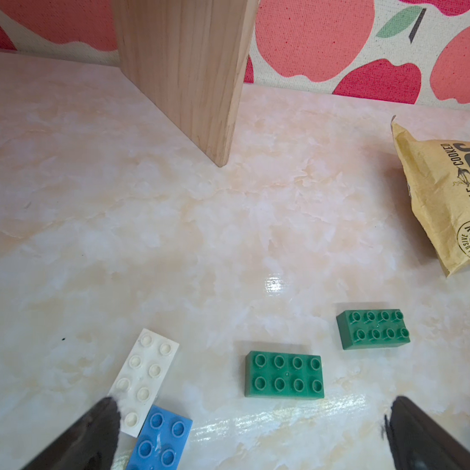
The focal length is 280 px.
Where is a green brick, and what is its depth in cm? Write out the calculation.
Position in the image: (283, 375)
Edge pixels: (245, 373), (323, 377)
Apparent size = √((323 − 245)² + (377 − 373)²) = 78 px
Actual size ≈ 6.6 cm
Distance from the camera = focal length × actual size ÷ apparent size = 280 × 6.6 ÷ 78 = 23.7 cm
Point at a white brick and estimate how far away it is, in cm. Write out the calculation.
Position in the image: (146, 379)
Edge pixels: (119, 373), (158, 391)
Apparent size = √((158 − 119)² + (391 − 373)²) = 43 px
Actual size ≈ 3.2 cm
Distance from the camera = focal length × actual size ÷ apparent size = 280 × 3.2 ÷ 43 = 20.8 cm
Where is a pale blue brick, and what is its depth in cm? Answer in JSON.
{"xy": [159, 458], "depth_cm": 19.0}
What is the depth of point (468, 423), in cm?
27.1
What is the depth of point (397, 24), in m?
0.452
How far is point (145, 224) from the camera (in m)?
0.293
